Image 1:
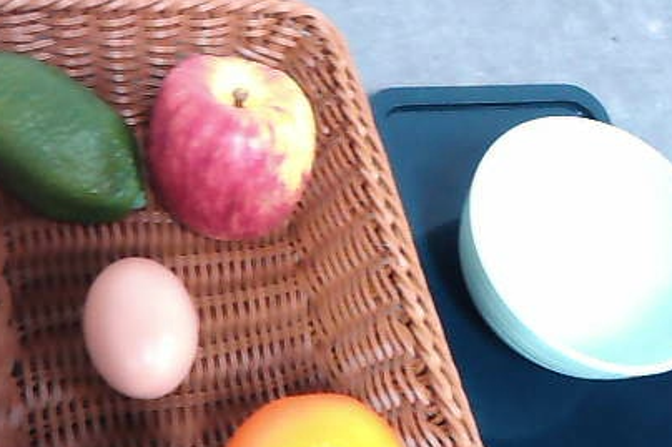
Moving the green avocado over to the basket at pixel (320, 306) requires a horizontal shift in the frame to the right.
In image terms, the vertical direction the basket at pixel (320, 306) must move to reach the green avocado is up.
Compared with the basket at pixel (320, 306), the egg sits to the left in the photo.
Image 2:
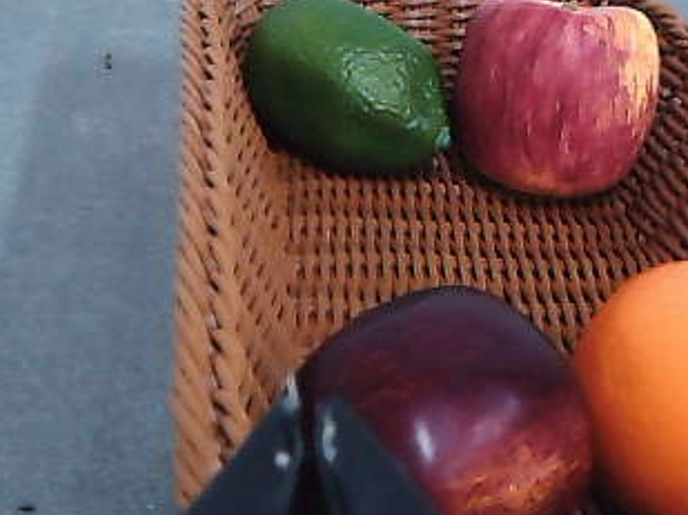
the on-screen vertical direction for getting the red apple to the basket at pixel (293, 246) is down
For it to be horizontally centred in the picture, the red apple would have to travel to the left.
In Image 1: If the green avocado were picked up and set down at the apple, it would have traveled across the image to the right.
